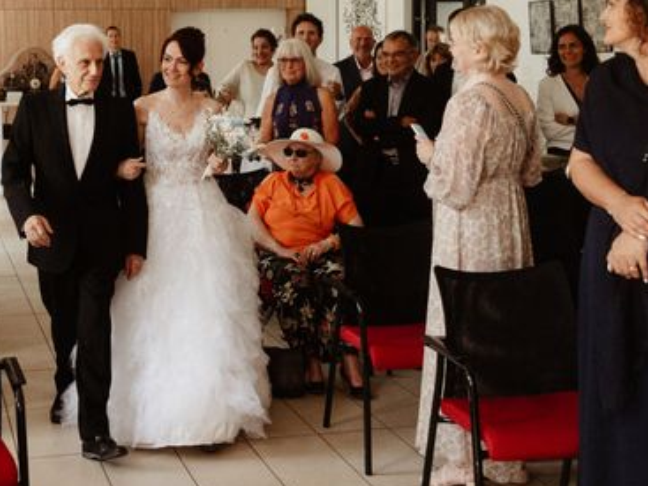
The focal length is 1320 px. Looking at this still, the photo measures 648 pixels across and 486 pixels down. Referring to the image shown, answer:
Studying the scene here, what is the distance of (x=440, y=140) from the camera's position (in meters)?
4.90

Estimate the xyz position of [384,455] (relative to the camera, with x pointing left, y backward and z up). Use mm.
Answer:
(-252, -5524, -888)

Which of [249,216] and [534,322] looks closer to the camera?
[534,322]

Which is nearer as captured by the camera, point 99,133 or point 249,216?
point 99,133

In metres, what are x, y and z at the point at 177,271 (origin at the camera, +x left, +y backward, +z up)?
(0.60, -5.46, -0.12)

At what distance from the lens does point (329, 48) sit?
18196 millimetres

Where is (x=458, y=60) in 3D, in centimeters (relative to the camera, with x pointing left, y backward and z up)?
(-50, -488, 67)

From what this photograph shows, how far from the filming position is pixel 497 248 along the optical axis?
492cm

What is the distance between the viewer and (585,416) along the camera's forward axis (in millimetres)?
3859

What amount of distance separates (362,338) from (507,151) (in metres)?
0.99

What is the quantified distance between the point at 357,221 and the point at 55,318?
159cm

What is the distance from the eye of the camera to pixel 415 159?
26.5 feet

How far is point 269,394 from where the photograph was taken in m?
5.80

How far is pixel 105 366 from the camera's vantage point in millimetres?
5344

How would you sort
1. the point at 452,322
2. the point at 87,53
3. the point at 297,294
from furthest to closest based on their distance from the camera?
the point at 297,294 → the point at 87,53 → the point at 452,322

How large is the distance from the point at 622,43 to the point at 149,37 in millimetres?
15890

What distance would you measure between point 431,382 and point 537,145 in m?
1.00

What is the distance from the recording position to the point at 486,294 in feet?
14.2

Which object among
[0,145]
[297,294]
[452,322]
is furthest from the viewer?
[0,145]

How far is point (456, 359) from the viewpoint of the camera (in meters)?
4.12

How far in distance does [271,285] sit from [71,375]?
110 centimetres

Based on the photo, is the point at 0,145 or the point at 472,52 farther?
the point at 0,145

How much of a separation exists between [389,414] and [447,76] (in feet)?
11.2
